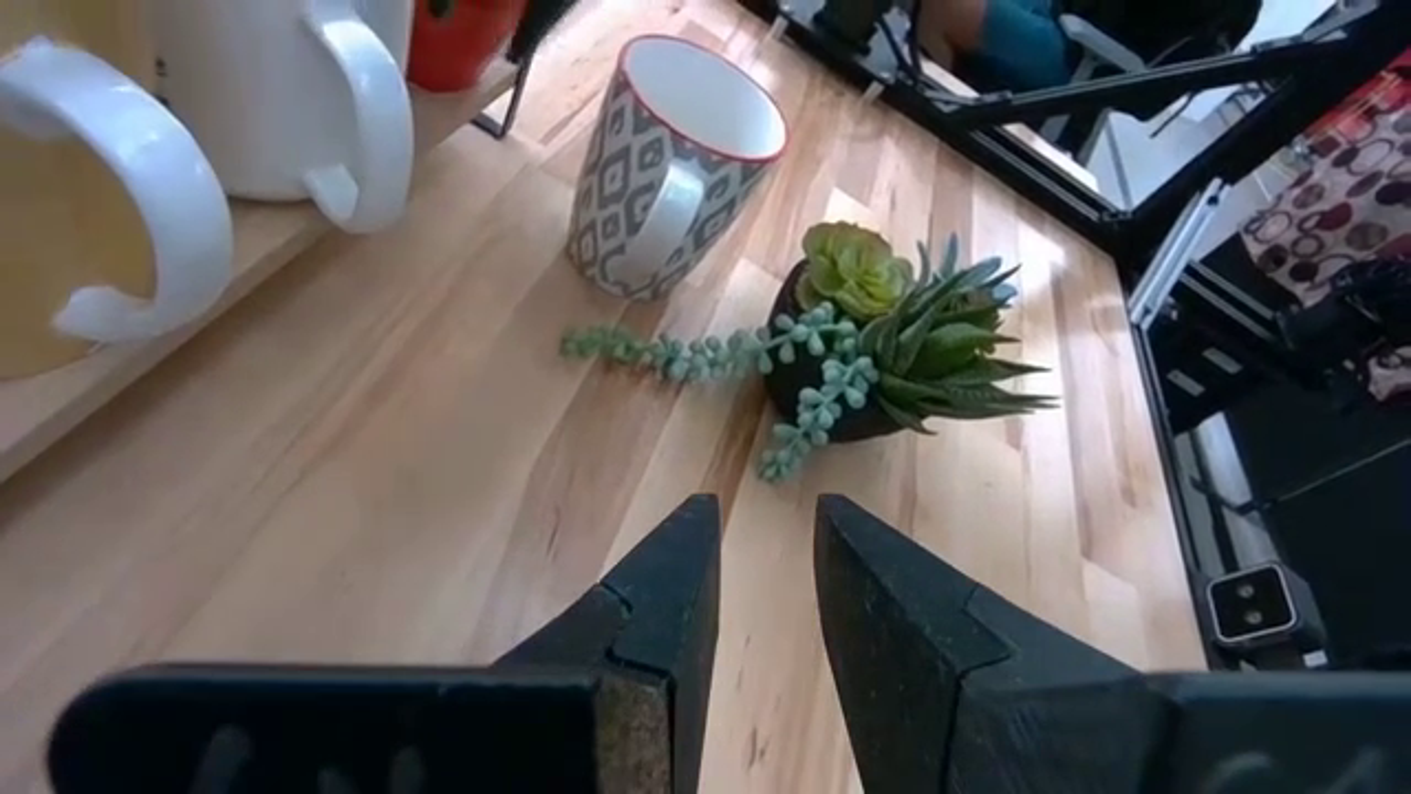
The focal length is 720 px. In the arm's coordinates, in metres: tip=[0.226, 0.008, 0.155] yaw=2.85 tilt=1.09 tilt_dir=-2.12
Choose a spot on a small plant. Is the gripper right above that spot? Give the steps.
Small plant: at (909, 365)
Where the gripper would land: (514, 768)
Error right in the picture ~ 0.126 m
Error up in the picture ~ 0.155 m
Picture right, in the arm's axes = (cos(yaw), sin(yaw)) = (cos(2.85), sin(2.85)) = (-0.958, 0.287)
Picture up, in the arm's axes = (-sin(yaw), cos(yaw)) = (-0.287, -0.958)
Move = error right * picture right + error up * picture up = 0.126 * (-0.958, 0.287) + 0.155 * (-0.287, -0.958) = (-0.165, -0.112) m
Goal = tip + move = (0.226, 0.008) + (-0.165, -0.112) = (0.061, -0.104) m
Distance to move = sqrt((-0.165)**2 + (-0.112)**2) = 0.199 m
Lined up (within 0.02 m)? 0.199 >= 0.02, so no
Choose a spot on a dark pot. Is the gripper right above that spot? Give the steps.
Dark pot: at (865, 422)
Where the gripper would land: (514, 768)
Error right in the picture ~ 0.130 m
Error up in the picture ~ 0.153 m
Picture right, in the arm's axes = (cos(yaw), sin(yaw)) = (cos(2.85), sin(2.85)) = (-0.958, 0.287)
Picture up, in the arm's axes = (-sin(yaw), cos(yaw)) = (-0.287, -0.958)
Move = error right * picture right + error up * picture up = 0.130 * (-0.958, 0.287) + 0.153 * (-0.287, -0.958) = (-0.168, -0.109) m
Goal = tip + move = (0.226, 0.008) + (-0.168, -0.109) = (0.058, -0.101) m
Distance to move = sqrt((-0.168)**2 + (-0.109)**2) = 0.200 m
Lined up (within 0.02 m)? 0.200 >= 0.02, so no
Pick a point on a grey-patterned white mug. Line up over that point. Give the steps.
Grey-patterned white mug: at (717, 151)
Where the gripper would land: (514, 768)
Error right in the picture ~ 0.021 m
Error up in the picture ~ 0.212 m
Picture right, in the arm's axes = (cos(yaw), sin(yaw)) = (cos(2.85), sin(2.85)) = (-0.958, 0.287)
Picture up, in the arm's axes = (-sin(yaw), cos(yaw)) = (-0.287, -0.958)
Move = error right * picture right + error up * picture up = 0.021 * (-0.958, 0.287) + 0.212 * (-0.287, -0.958) = (-0.081, -0.197) m
Goal = tip + move = (0.226, 0.008) + (-0.081, -0.197) = (0.145, -0.189) m
Distance to move = sqrt((-0.081)**2 + (-0.197)**2) = 0.213 m
Lined up to begin with (within 0.02 m)? 0.213 >= 0.02, so no
